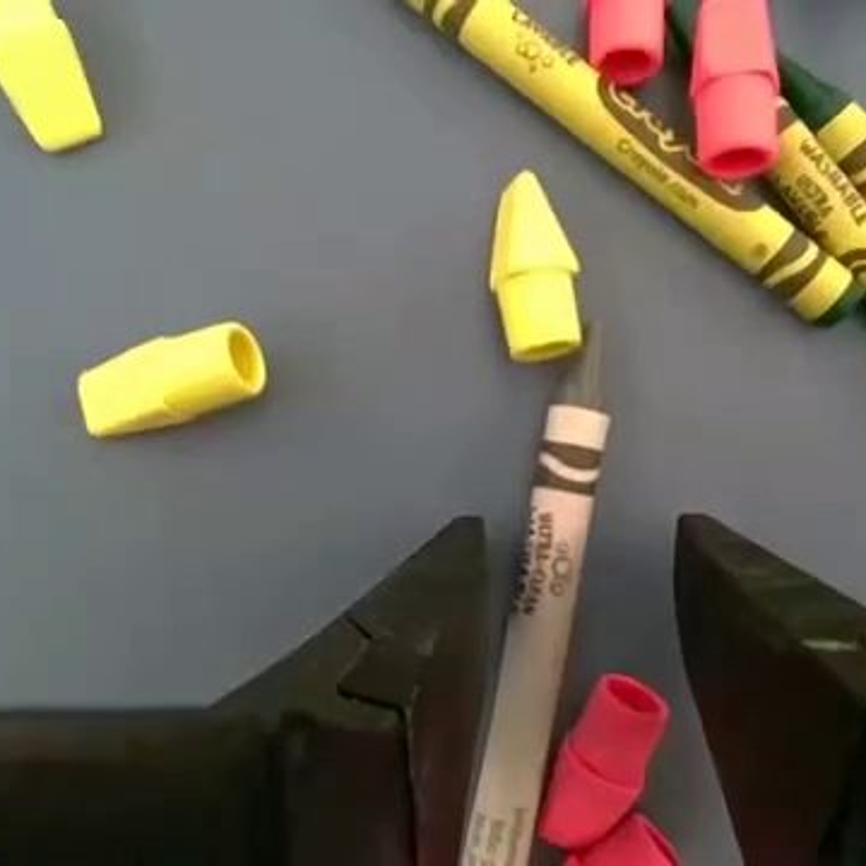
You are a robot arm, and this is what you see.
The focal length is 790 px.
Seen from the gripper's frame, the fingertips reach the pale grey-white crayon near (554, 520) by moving 0.2 inches left, 0.3 inches up and 0.0 inches back.
